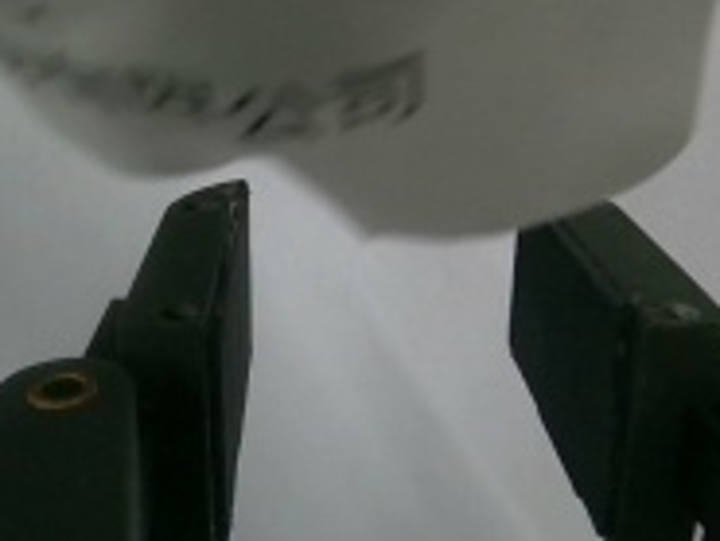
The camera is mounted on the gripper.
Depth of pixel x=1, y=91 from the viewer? 22.9 cm, roughly.
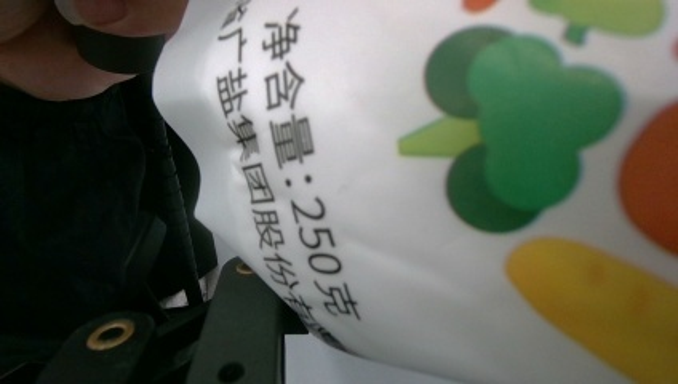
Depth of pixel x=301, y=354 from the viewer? 19.3 cm, roughly.
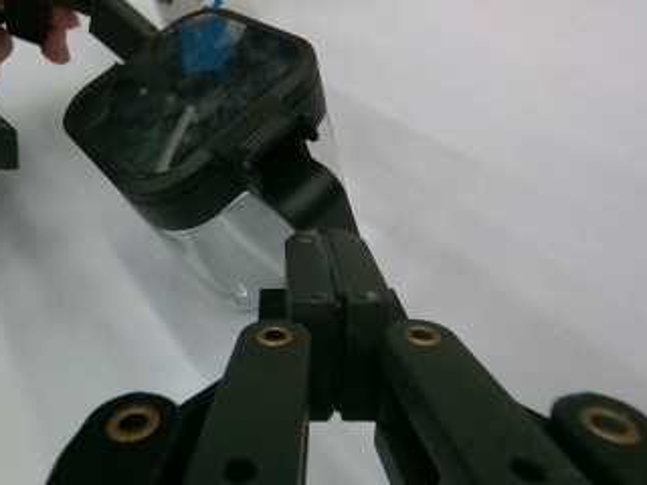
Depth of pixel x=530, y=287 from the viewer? 17.1 cm, roughly.
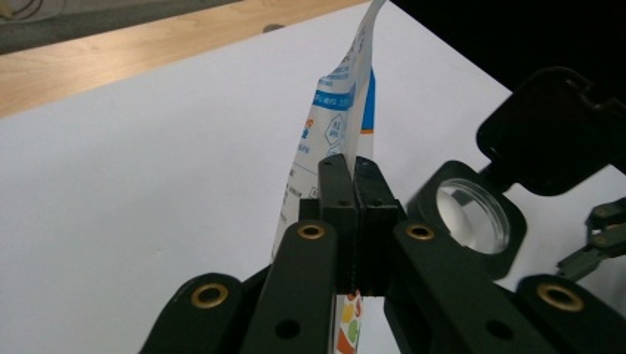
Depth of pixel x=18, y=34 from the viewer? 111.2 cm, roughly.
